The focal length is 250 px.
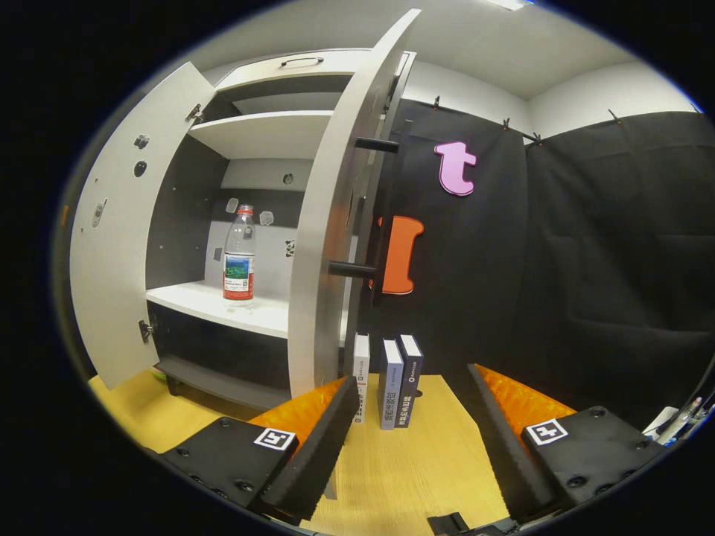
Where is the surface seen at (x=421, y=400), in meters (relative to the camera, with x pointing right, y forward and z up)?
(0.176, 0.607, -0.463)

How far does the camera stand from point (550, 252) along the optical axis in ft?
2.23

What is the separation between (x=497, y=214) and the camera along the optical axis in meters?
0.78

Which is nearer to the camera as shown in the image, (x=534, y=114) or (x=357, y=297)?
(x=357, y=297)

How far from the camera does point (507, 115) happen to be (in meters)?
0.93

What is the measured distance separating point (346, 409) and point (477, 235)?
83.7 cm

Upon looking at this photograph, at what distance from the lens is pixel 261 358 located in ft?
1.82

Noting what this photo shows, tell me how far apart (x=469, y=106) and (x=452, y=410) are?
1.56 m

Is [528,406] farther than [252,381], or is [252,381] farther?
[252,381]

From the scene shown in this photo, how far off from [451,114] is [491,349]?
1183mm

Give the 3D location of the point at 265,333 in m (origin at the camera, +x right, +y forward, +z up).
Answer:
(-0.149, 0.343, -0.113)

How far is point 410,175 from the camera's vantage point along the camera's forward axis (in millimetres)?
789

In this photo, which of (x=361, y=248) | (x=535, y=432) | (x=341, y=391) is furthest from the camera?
(x=361, y=248)

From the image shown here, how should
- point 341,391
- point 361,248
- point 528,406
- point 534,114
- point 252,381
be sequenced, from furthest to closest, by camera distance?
point 534,114, point 252,381, point 361,248, point 341,391, point 528,406

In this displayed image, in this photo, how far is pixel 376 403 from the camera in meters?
0.58

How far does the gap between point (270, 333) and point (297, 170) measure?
49.5 centimetres

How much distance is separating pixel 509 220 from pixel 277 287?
86.6 cm

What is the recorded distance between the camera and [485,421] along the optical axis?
0.246 ft

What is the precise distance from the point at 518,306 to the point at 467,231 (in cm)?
41.1

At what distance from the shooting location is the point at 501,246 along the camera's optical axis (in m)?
0.78

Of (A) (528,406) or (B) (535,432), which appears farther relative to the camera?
(A) (528,406)

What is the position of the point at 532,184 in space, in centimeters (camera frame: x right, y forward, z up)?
(74.3, 77.0, 43.5)

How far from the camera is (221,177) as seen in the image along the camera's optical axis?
0.60 metres
